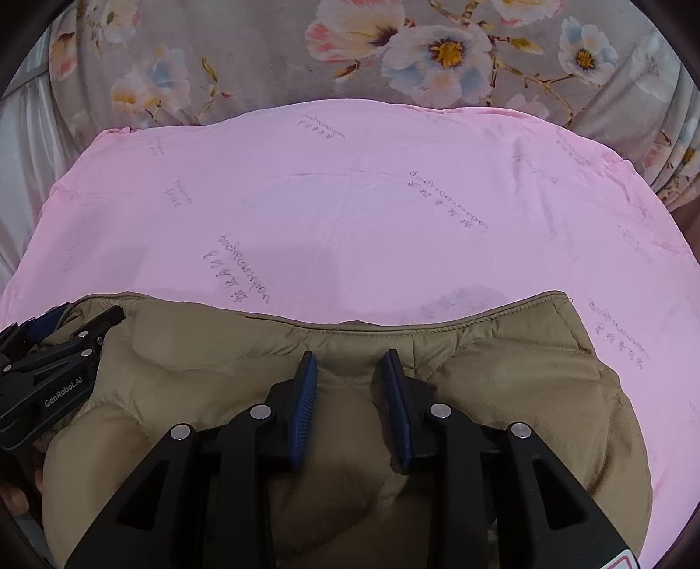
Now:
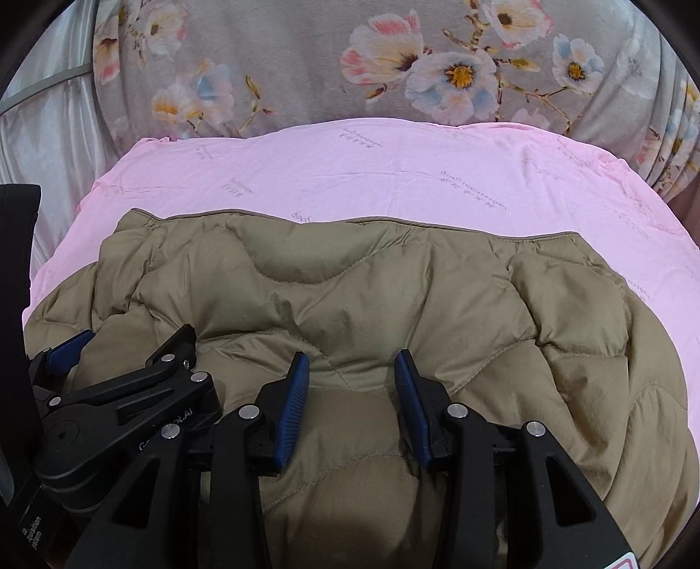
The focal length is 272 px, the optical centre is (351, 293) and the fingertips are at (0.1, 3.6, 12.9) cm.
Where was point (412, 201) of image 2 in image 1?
[364, 218]
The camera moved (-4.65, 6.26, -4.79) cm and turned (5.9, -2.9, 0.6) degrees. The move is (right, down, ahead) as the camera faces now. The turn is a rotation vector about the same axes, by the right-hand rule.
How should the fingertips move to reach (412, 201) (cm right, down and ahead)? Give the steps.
Same point in image 1: (364, 218)
Lens distortion: too large to triangulate
Estimated depth ~ 29.8 cm
Right of the camera ~ 7.1 cm
Down from the camera ~ -10.7 cm
From the fingertips = (right, down, depth) - fingertips = (7.1, -10.7, 29.8) - (0.1, 3.6, 12.9) = (7.0, -14.3, 16.9) cm
Is that point where the fingertips would close? no
